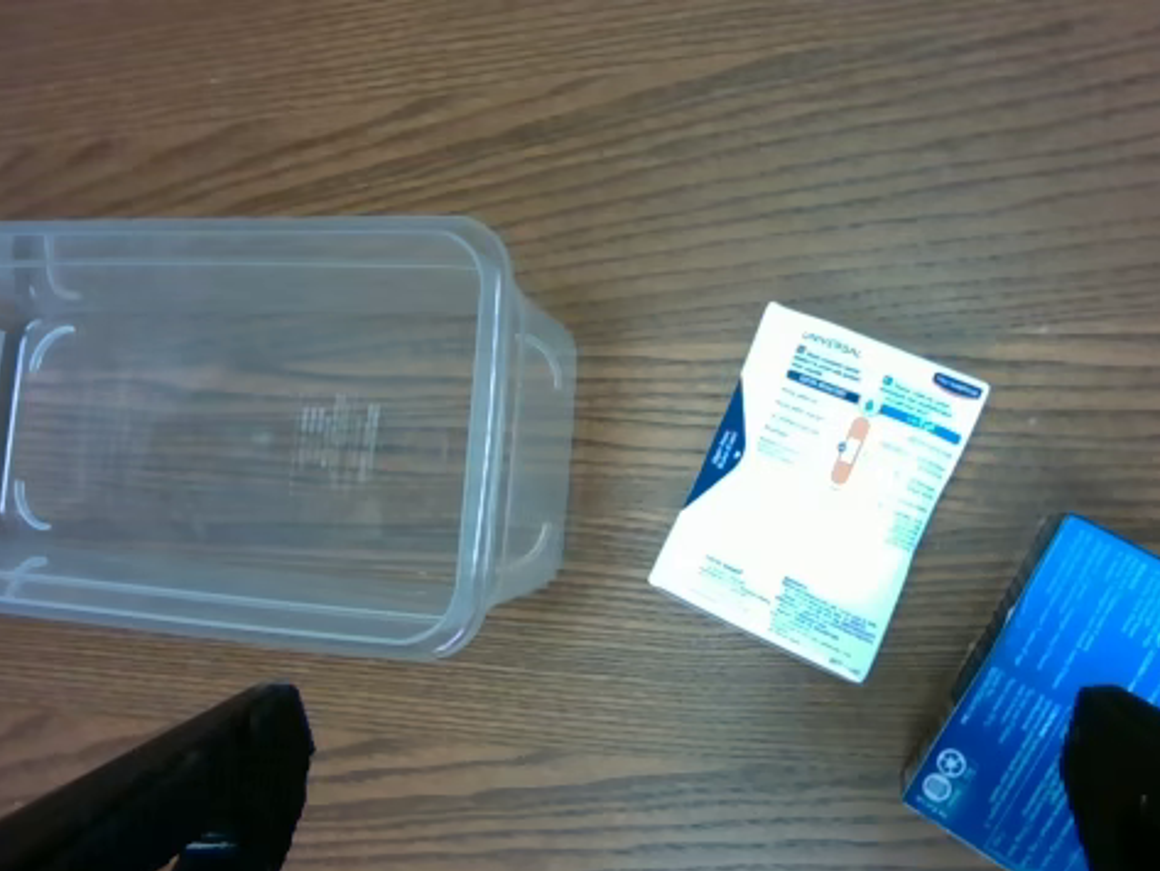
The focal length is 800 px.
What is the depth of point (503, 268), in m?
0.235
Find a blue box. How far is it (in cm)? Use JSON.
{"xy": [1109, 617], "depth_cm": 25.3}
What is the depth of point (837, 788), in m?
0.294
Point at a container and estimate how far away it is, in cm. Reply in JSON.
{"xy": [236, 408], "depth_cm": 36.7}
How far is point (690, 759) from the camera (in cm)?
30.7
